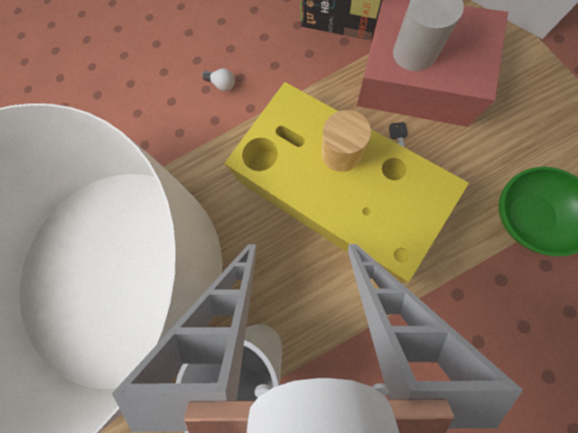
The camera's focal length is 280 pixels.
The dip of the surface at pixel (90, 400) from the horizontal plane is 84 degrees.
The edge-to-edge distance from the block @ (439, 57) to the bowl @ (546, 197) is 7.1 cm.
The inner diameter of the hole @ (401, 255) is 1.2 cm.
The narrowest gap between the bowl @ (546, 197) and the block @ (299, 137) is 4.6 cm.
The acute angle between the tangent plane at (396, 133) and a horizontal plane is 2 degrees.
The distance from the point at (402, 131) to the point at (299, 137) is 12.9 cm.
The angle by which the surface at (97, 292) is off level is 0 degrees.
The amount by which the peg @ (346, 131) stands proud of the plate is 4.1 cm.
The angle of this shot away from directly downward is 13 degrees.
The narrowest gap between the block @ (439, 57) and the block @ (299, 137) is 4.9 cm.
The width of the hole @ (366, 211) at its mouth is 0.8 cm.
